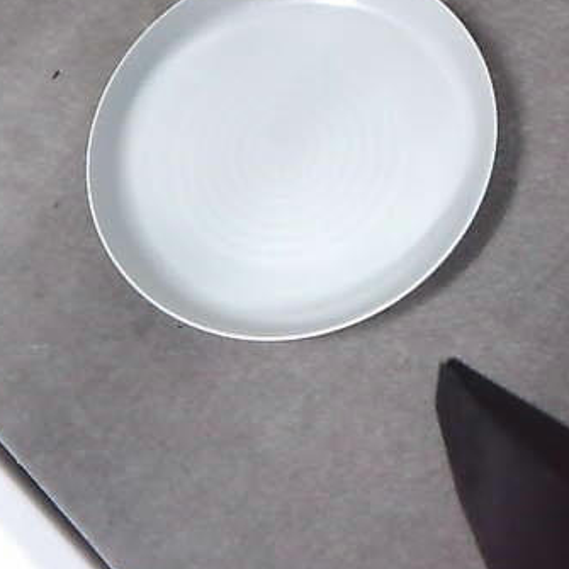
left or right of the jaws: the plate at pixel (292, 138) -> right
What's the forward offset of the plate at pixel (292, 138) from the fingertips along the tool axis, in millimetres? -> 238 millimetres
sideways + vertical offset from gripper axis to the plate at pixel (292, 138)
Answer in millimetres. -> right: 40 millimetres, down: 28 millimetres
